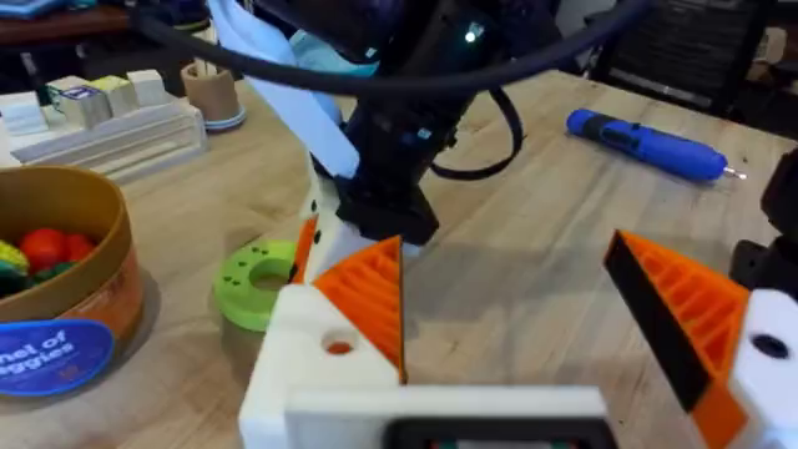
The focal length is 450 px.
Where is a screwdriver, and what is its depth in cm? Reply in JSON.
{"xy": [682, 156], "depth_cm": 57.4}
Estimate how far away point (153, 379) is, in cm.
30.6
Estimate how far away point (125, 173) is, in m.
0.47
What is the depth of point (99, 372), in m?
0.31
